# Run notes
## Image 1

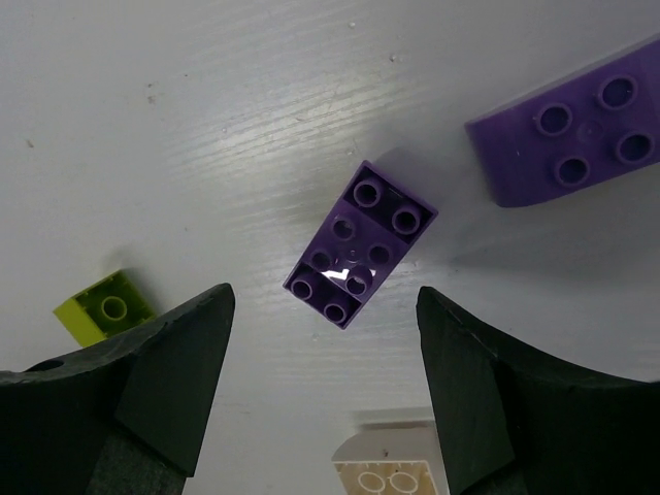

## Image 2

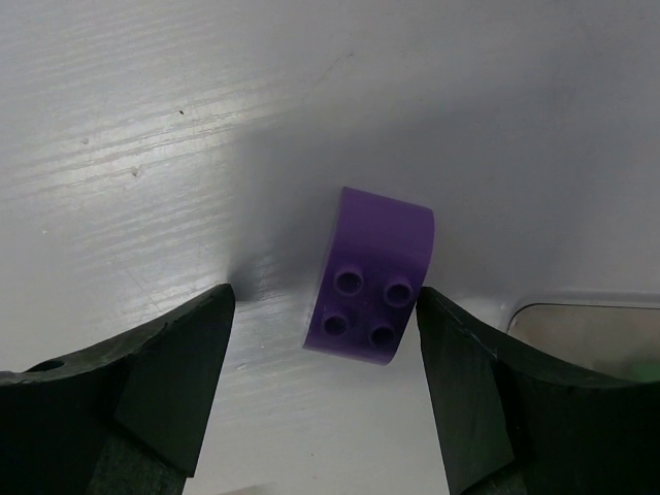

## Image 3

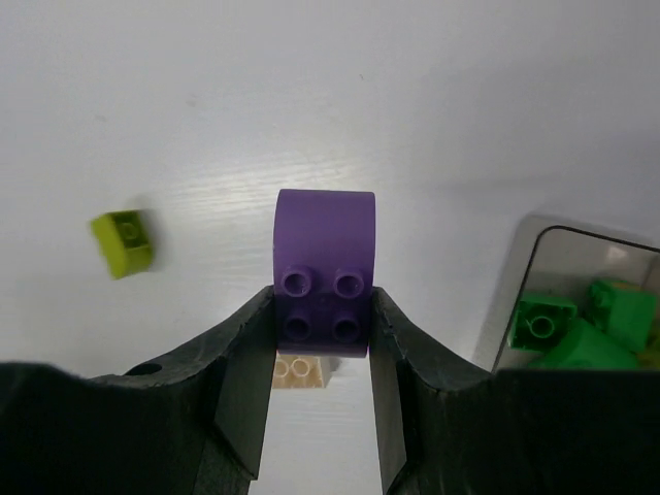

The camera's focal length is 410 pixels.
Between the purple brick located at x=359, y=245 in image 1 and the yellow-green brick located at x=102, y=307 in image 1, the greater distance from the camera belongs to the yellow-green brick.
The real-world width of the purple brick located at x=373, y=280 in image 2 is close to 30 mm.
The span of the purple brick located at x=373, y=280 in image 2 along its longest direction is 54 mm.
